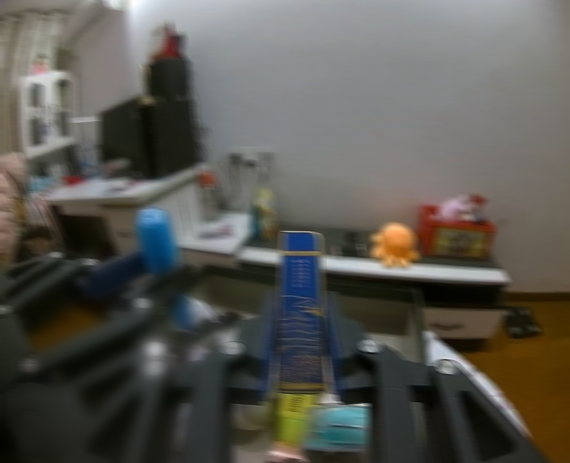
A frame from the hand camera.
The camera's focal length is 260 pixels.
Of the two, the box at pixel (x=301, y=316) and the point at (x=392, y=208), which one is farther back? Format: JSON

{"value": "point at (x=392, y=208)"}

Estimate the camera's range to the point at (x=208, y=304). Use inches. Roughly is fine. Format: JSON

{"value_in": 13}

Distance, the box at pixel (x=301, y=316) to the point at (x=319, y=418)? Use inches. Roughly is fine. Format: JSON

{"value_in": 4}

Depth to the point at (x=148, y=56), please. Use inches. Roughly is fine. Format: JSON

{"value_in": 45}

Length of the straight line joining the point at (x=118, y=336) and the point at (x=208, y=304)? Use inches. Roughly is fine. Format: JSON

{"value_in": 10}

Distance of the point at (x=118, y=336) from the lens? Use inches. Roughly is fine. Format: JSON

{"value_in": 3}

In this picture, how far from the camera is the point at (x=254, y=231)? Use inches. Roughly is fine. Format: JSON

{"value_in": 47}

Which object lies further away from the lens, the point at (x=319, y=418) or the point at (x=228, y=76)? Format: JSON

{"value": "point at (x=228, y=76)"}

